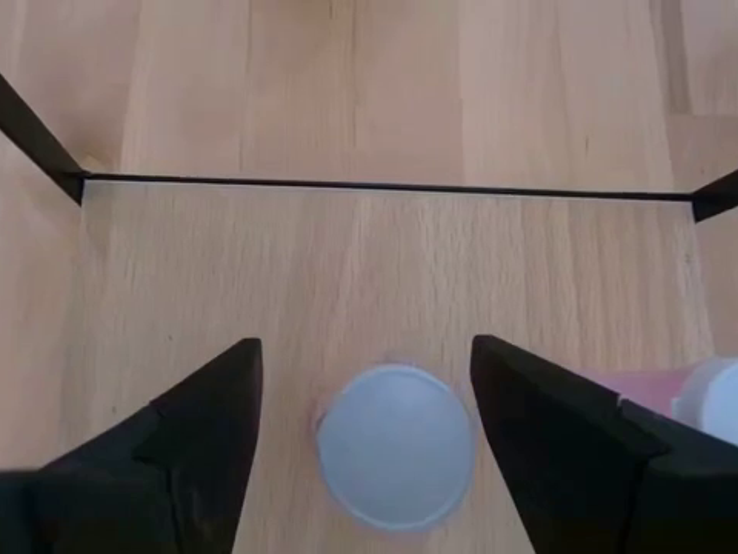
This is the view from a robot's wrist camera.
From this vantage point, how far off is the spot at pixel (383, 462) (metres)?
0.083 metres
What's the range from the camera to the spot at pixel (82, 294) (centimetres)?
14.0 centimetres
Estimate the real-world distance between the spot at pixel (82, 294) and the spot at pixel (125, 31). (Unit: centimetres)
13.0 centimetres
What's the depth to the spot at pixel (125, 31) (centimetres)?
20.6 centimetres
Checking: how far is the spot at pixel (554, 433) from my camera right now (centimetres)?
8.1 centimetres
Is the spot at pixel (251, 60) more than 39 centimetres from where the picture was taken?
No
